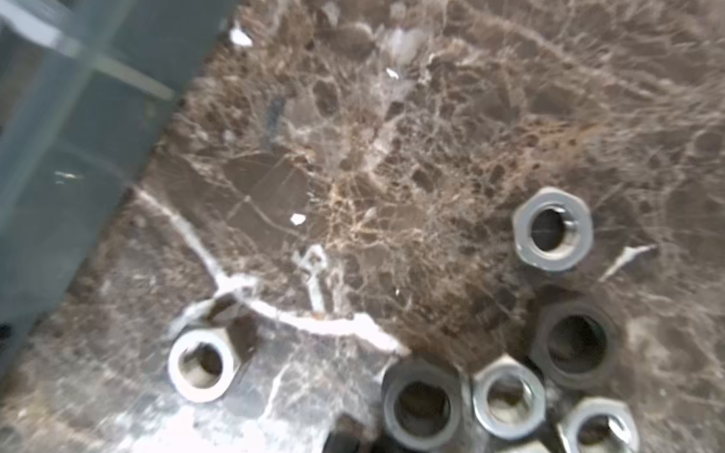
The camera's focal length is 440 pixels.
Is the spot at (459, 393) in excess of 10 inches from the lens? no
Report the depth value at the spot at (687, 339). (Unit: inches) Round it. roughly 5 inches
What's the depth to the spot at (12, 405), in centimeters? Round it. roughly 16 centimeters
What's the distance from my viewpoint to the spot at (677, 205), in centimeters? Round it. roughly 13 centimeters
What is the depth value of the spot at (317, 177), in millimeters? roughly 143 millimeters
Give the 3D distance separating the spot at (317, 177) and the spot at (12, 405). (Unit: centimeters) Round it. roughly 13 centimeters
